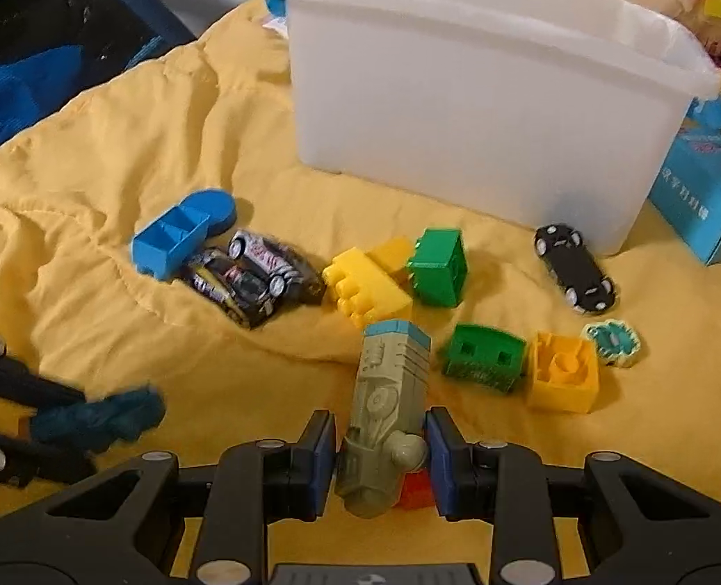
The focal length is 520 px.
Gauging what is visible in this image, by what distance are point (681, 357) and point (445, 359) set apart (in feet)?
0.448

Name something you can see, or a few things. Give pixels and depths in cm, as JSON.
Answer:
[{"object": "yellow blanket", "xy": [71, 169], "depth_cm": 35.1}, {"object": "black car", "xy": [578, 269], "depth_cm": 27.7}, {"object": "olive-green toy train", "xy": [388, 383], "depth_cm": 13.6}, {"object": "dark racing car", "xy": [254, 278], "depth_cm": 25.9}, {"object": "blue carton", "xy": [719, 203], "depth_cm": 29.1}, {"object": "blue toy car", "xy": [183, 235], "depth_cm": 27.2}]

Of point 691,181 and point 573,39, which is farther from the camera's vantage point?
point 691,181

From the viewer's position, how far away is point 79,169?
351mm

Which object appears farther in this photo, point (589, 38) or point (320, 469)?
point (589, 38)

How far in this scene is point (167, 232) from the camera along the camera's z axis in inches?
10.77

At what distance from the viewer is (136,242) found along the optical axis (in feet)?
0.834

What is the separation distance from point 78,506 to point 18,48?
99.0 cm

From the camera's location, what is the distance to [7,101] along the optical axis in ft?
1.779

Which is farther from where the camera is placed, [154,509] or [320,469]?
[320,469]

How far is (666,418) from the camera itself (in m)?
0.218

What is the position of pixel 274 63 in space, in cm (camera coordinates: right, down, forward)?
(-8.1, -21.4, 44.7)

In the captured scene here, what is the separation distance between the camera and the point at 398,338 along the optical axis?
0.476 ft

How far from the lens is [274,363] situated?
0.790ft

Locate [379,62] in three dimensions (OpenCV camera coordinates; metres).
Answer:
(0.010, -0.132, 0.278)

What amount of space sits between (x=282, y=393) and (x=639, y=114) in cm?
22.9

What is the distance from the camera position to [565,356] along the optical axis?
225mm

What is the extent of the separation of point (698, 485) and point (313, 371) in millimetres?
192
